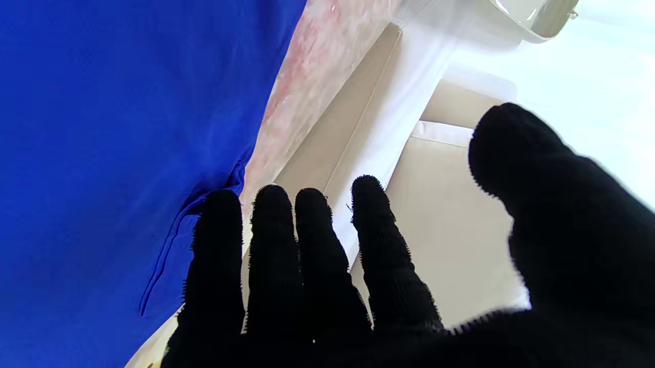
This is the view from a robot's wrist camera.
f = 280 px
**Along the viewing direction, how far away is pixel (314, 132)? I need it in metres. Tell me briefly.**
Looking through the camera, pixel (314, 132) is about 0.45 metres away.

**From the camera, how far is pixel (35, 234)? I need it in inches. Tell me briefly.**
The z-distance from the camera to pixel (35, 234) is 6 inches.

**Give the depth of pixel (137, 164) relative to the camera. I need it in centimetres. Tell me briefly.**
The depth of pixel (137, 164) is 18 centimetres.

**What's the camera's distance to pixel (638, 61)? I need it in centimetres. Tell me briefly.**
Pixel (638, 61) has a depth from the camera of 48 centimetres.

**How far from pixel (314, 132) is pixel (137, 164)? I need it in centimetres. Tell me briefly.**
The Euclidean distance from pixel (137, 164) to pixel (314, 132) measures 29 centimetres.

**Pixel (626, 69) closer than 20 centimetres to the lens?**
No.

